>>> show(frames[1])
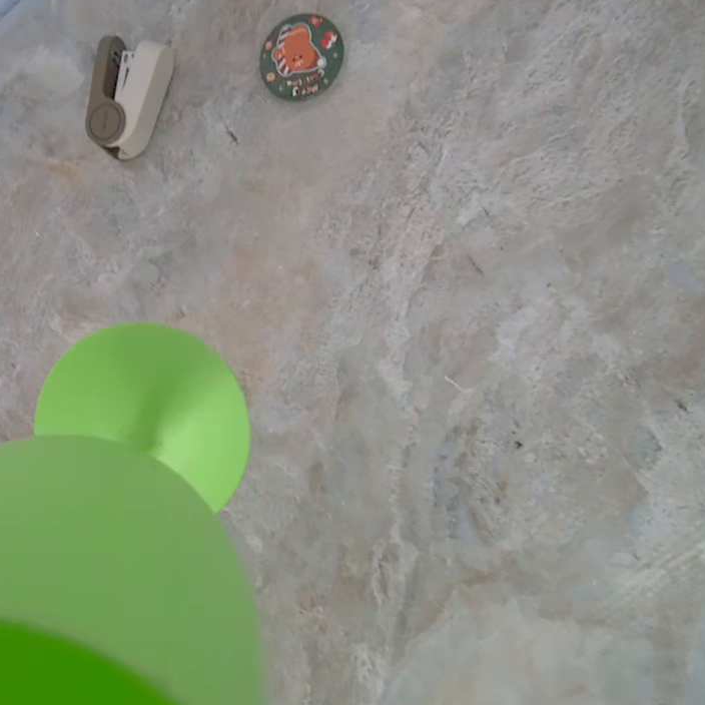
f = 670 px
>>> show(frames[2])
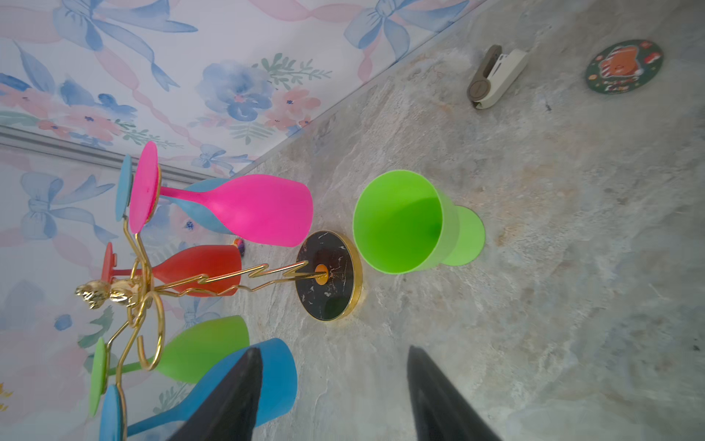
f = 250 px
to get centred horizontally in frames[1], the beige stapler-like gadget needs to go right.
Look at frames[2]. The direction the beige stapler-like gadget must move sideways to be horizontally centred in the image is left.
